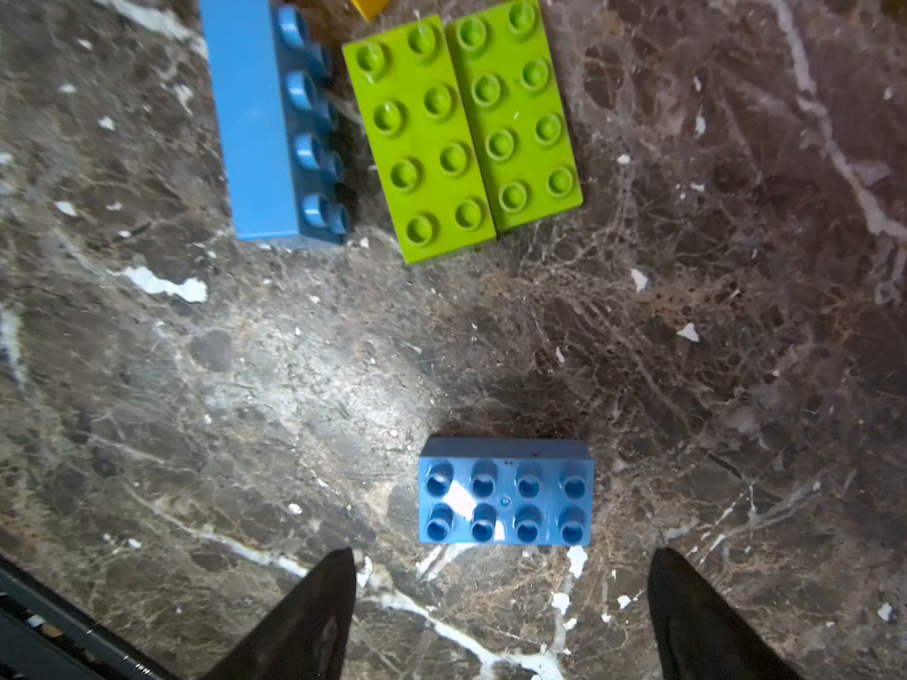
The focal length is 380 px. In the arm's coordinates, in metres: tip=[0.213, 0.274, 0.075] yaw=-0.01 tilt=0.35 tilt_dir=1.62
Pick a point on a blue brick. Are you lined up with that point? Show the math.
Blue brick: at (505, 492)
Going straight down, the gripper lands at: (498, 487)
Error right in the image ≈ 0.002 m
Error up in the image ≈ -0.002 m
Image right, in the arm's axes = (cos(yaw), sin(yaw)) = (cos(-0.01), sin(-0.01)) = (1.000, -0.010)
Image up, in the arm's axes = (-sin(yaw), cos(yaw)) = (0.010, 1.000)
Move = error right * image right + error up * image up = 0.002 * (1.000, -0.010) + (-0.002) * (0.010, 1.000) = (0.002, -0.002) m
New position = tip + move = (0.213, 0.274) + (0.002, -0.002) = (0.215, 0.272) m
Length of the move = sqrt(0.002^2 + (-0.002)^2) = 0.003 m
Lined up (within 0.02 m)? 0.003 < 0.02, so yes
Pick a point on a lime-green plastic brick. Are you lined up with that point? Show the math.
Lime-green plastic brick: at (399, 64)
Going straight down, the gripper lands at: (498, 487)
Error right in the image ≈ -0.030 m
Error up in the image ≈ 0.130 m
Image right, in the arm's axes = (cos(yaw), sin(yaw)) = (cos(-0.01), sin(-0.01)) = (1.000, -0.010)
Image up, in the arm's axes = (-sin(yaw), cos(yaw)) = (0.010, 1.000)
Move = error right * image right + error up * image up = -0.030 * (1.000, -0.010) + 0.130 * (0.010, 1.000) = (-0.029, 0.130) m
New position = tip + move = (0.213, 0.274) + (-0.029, 0.130) = (0.184, 0.404) m
Length of the move = sqrt((-0.029)^2 + 0.130^2) = 0.133 m
Lined up (within 0.02 m)? 0.133 >= 0.02, so no
